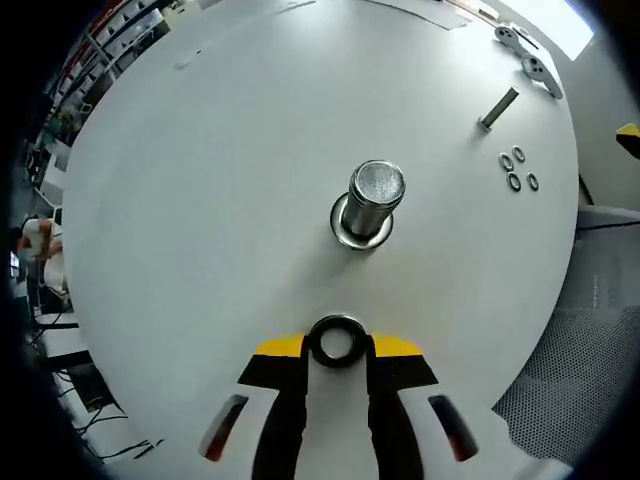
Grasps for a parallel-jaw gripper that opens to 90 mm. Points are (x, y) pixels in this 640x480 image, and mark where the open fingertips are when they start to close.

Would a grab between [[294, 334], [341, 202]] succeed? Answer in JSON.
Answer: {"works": false, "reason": "finger_hits_object"}

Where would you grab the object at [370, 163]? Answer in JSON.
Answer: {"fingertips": [[331, 269], [395, 158]]}

